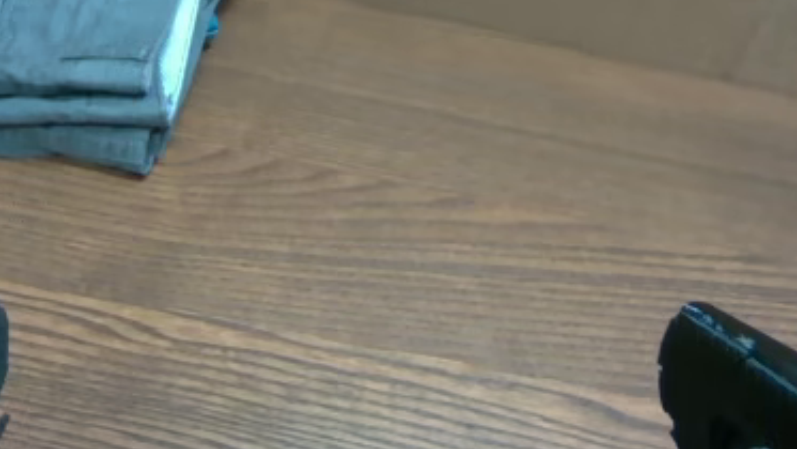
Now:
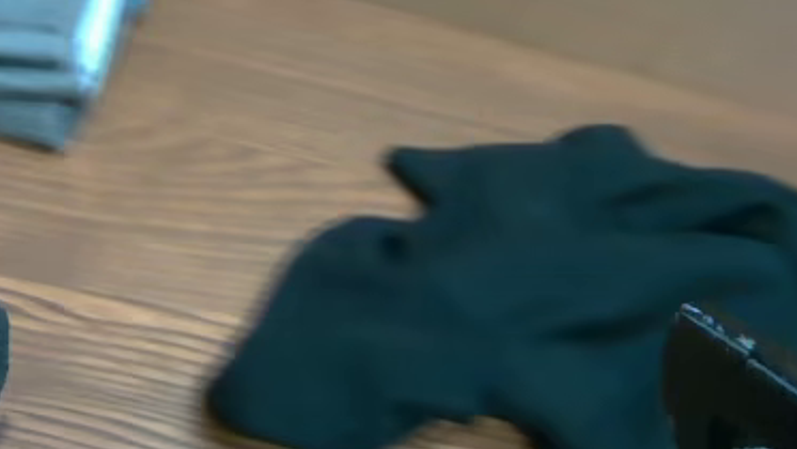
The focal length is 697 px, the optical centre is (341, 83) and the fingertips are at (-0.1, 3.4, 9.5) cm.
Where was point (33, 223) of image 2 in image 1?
[122, 246]
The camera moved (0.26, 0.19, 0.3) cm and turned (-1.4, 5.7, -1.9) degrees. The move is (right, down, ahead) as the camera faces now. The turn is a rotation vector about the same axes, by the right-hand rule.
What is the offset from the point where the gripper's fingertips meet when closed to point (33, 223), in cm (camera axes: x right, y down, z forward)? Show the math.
In image 1: (122, 246)
Lens distortion: small
Without the rotation = (122, 246) rotated by (1.4, -5.7, 1.9) degrees = (39, 225)
Shift in x = 39 − 33 = 6 px, too small to triangulate
Estimated depth ≈ 30.8 cm
Right of the camera = (x − centre x) × depth / focal length = (33 − 341) × 30.8 / 697 = -13.6 cm
Down from the camera = (y − centre y) × depth / focal length = (223 − 83) × 30.8 / 697 = 6.2 cm
From the fingertips = (right, down, depth) − fingertips = (-13.6, 6.2, 30.8) − (-0.1, 3.4, 9.5) = (-13.5, 2.8, 21.3) cm
Between the fingers? no
